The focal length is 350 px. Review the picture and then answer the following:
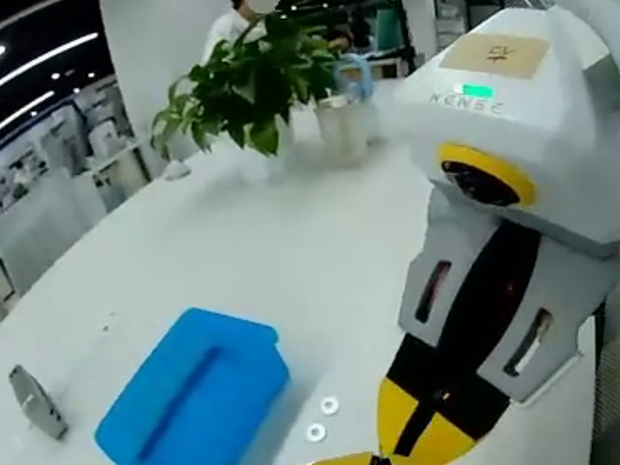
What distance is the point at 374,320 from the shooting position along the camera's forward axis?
328 millimetres

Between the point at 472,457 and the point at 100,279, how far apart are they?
68.5cm

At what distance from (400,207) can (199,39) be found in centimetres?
296.4

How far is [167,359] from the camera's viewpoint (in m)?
0.32

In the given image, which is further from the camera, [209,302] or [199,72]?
[199,72]

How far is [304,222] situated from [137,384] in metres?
0.34

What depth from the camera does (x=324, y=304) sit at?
0.37 meters

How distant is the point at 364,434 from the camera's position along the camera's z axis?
0.761ft

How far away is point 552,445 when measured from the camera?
168mm

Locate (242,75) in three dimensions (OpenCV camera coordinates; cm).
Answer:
(-13.1, -28.1, 58.4)

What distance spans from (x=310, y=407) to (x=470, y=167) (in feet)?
0.83

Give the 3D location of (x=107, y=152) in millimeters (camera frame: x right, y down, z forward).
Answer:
(-2022, -838, 3013)

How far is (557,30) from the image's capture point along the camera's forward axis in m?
0.06

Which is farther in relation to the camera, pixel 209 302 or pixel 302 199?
pixel 302 199

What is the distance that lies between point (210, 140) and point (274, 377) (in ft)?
1.95

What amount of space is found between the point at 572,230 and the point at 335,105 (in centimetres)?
56.8

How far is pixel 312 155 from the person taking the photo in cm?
79.5

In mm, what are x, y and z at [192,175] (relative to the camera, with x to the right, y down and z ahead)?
(-341, -167, 969)

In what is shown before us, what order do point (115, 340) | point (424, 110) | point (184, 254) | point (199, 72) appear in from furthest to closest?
1. point (199, 72)
2. point (184, 254)
3. point (115, 340)
4. point (424, 110)

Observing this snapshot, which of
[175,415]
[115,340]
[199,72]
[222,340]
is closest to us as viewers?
[175,415]

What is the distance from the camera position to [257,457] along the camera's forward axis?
9.42 inches

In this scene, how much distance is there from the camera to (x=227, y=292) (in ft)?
1.44
